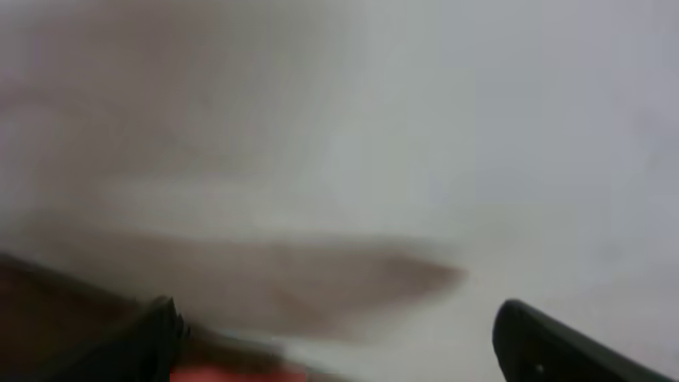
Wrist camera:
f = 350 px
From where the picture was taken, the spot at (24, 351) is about 150 millimeters away.
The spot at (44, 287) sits 166 millimeters from the camera.
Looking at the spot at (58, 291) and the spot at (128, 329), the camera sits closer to the spot at (128, 329).
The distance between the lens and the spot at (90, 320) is 166 millimeters.
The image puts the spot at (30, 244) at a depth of 162 millimeters.
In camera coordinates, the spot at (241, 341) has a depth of 188 millimeters.
